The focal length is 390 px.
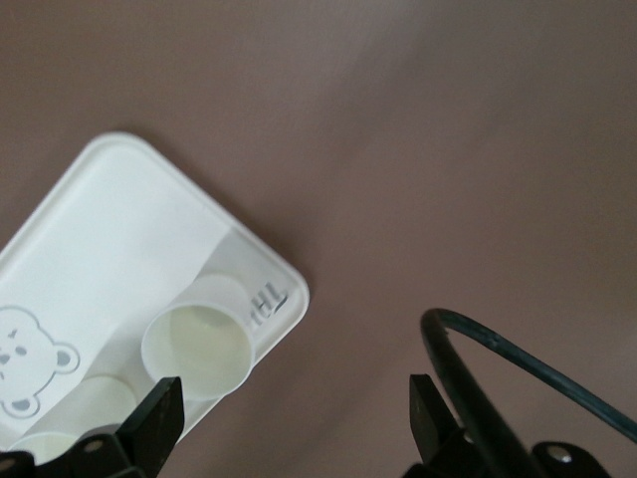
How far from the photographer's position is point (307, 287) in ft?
1.14

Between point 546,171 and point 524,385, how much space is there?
0.22m

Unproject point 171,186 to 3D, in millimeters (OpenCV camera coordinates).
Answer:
(-121, -44, 311)

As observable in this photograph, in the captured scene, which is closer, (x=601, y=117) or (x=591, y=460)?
(x=591, y=460)

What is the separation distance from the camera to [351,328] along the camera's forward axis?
364 millimetres

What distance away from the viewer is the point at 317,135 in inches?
12.33

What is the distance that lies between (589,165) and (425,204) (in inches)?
6.02

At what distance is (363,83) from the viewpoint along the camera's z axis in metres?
0.30

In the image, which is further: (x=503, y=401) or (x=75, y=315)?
(x=503, y=401)

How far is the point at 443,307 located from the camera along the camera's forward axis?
0.37 m

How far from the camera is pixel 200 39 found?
28.6 cm

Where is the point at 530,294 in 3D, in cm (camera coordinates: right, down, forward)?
(20.4, 5.2, 37.1)

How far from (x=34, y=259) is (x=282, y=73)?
255mm

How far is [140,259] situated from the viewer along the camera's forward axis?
326 millimetres

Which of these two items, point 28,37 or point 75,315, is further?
point 75,315

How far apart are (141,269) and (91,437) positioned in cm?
24.2

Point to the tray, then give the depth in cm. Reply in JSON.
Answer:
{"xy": [109, 229], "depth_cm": 31.6}

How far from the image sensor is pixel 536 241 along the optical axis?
0.36 meters
